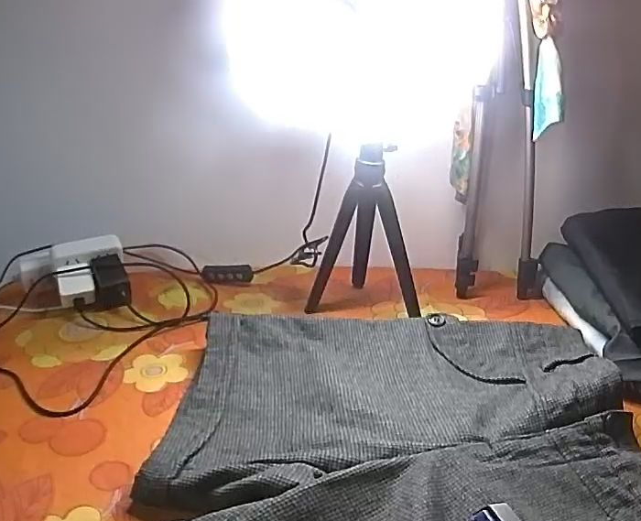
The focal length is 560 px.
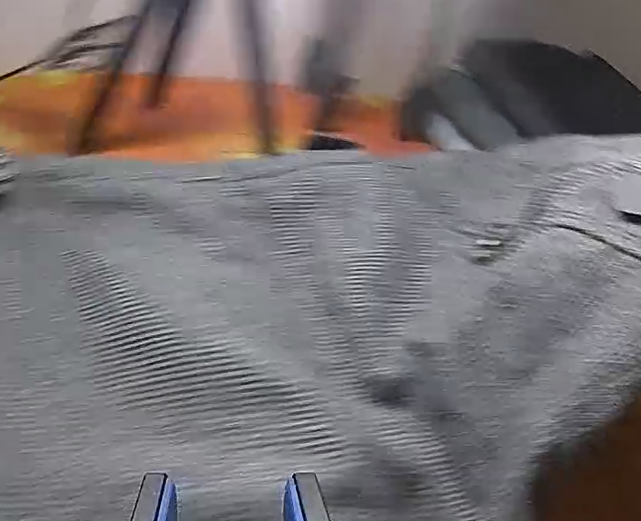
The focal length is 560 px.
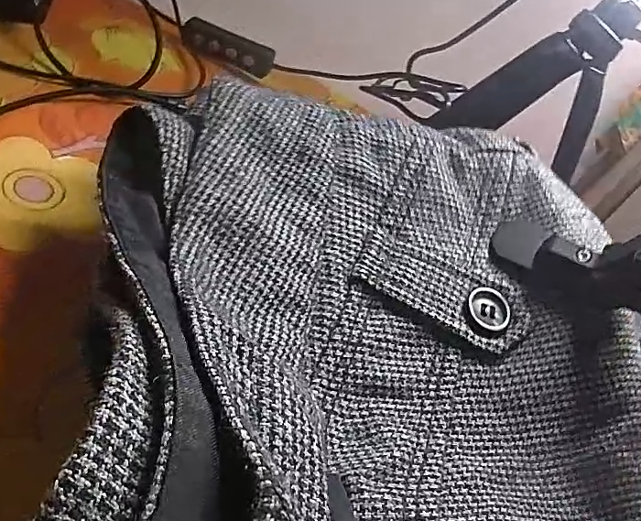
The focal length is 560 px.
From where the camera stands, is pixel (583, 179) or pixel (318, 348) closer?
pixel (318, 348)
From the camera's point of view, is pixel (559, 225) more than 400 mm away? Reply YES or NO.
NO
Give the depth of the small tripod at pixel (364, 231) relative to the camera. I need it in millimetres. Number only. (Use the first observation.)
651
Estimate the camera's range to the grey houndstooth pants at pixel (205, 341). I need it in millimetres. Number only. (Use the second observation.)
207
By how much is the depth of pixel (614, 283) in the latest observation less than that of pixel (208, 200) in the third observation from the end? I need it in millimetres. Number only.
579
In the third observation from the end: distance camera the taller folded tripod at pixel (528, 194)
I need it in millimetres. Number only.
658
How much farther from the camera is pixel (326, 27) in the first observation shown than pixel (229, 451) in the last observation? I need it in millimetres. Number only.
519
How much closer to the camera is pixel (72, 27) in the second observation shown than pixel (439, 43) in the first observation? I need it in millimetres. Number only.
226
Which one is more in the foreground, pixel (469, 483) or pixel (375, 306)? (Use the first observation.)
pixel (469, 483)
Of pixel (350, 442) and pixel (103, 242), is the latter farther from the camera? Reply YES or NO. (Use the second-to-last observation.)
YES
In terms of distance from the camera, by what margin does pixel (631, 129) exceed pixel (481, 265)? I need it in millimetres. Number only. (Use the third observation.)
212
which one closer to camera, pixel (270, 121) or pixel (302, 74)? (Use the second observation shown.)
pixel (270, 121)
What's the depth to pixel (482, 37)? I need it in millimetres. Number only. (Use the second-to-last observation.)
550
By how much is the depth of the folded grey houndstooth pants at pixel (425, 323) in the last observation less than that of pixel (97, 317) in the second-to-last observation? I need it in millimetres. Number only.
27
